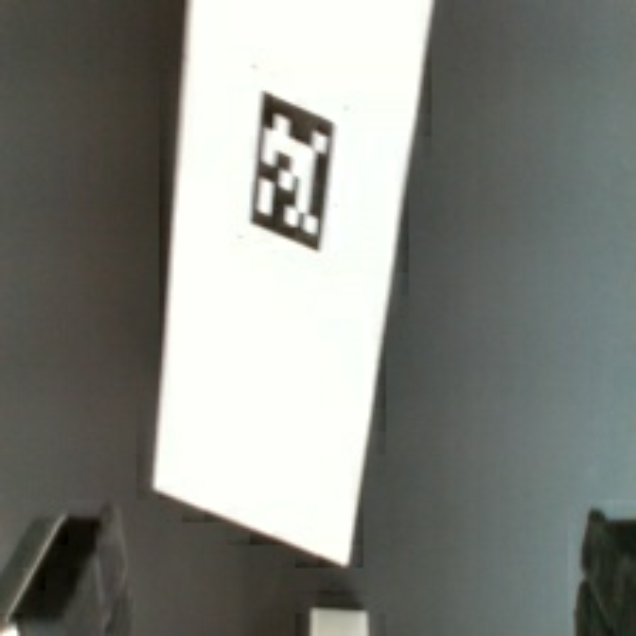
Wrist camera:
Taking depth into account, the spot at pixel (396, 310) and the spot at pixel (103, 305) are 10.3 cm apart.
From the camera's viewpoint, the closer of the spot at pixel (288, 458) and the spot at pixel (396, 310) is the spot at pixel (288, 458).
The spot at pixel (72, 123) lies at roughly 15.0 cm from the camera.
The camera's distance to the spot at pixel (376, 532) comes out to 16.6 cm.
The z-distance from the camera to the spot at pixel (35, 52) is 14.7 cm.
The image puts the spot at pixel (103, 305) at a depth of 15.8 cm.
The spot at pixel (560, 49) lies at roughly 14.1 cm from the camera.
